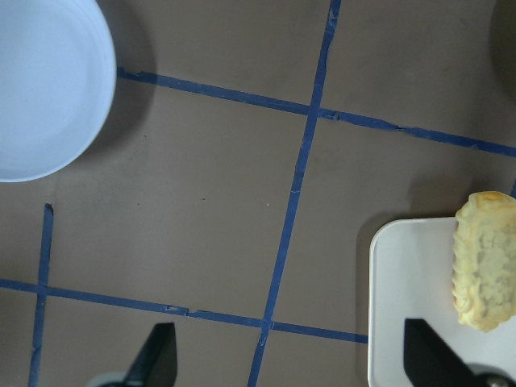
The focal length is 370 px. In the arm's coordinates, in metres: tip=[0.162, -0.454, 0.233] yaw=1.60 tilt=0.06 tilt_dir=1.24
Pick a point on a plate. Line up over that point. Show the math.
Plate: pixel (58, 64)
Going straight down, the gripper lands at: (259, 219)
Error right in the image ≈ -0.190 m
Error up in the image ≈ 0.159 m
Image right, in the arm's axes = (cos(yaw), sin(yaw)) = (cos(1.60), sin(1.60)) = (-0.029, 1.000)
Image up, in the arm's axes = (-sin(yaw), cos(yaw)) = (-1.000, -0.029)
Move = error right × image right + error up × image up = -0.190 × (-0.029, 1.000) + 0.159 × (-1.000, -0.029) = (-0.153, -0.195) m
Target = tip + move = (0.162, -0.454) + (-0.153, -0.195) = (0.009, -0.649) m
Distance to move = √((-0.153)² + (-0.195)²) = 0.248 m
Lined up already (within 0.02 m)? 0.248 ≥ 0.02, so no
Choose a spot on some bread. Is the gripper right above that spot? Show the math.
Bread: pixel (484, 246)
Going straight down, the gripper lands at: (259, 219)
Error right in the image ≈ 0.215 m
Error up in the image ≈ -0.024 m
Image right, in the arm's axes = (cos(yaw), sin(yaw)) = (cos(1.60), sin(1.60)) = (-0.029, 1.000)
Image up, in the arm's axes = (-sin(yaw), cos(yaw)) = (-1.000, -0.029)
Move = error right × image right + error up × image up = 0.215 × (-0.029, 1.000) + (-0.024) × (-1.000, -0.029) = (0.018, 0.216) m
Target = tip + move = (0.162, -0.454) + (0.018, 0.216) = (0.180, -0.238) m
Distance to move = √(0.018² + 0.216²) = 0.217 m
Lined up (within 0.02 m)? 0.217 ≥ 0.02, so no
